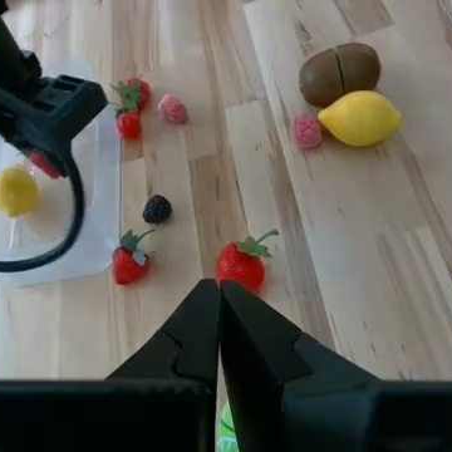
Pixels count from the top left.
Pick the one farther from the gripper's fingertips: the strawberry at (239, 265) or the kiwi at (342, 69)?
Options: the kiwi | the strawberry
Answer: the kiwi
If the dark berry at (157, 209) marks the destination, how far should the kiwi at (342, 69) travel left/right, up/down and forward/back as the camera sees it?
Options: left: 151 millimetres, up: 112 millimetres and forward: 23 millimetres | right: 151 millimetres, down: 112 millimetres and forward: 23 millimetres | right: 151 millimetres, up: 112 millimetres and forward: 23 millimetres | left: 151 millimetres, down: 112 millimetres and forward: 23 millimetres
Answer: left: 151 millimetres, down: 112 millimetres and forward: 23 millimetres
